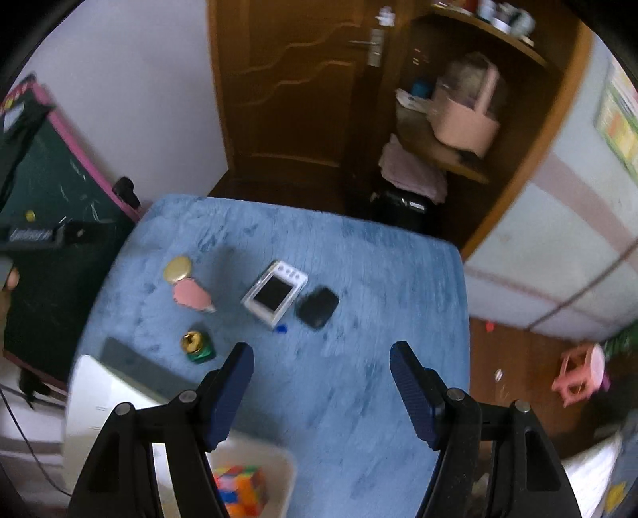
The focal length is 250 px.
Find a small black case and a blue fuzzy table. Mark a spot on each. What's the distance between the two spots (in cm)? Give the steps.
Small black case: at (317, 307), depth ≈ 32.7 cm
Blue fuzzy table: at (379, 279), depth ≈ 38.0 cm
Offset in the image plane ≈ 10.3 cm
Depth offset = 38.0 − 32.7 = 5.3 cm
Distance = √(offset in the image plane² + depth offset²) = √(10.3² + 5.3²) = 11.6 cm
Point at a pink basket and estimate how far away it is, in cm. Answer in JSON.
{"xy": [466, 123], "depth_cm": 49.7}
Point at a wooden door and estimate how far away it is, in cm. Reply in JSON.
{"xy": [295, 92], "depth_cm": 91.7}
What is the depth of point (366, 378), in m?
0.305
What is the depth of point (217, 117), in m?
1.035
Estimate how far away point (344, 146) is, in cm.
114.8
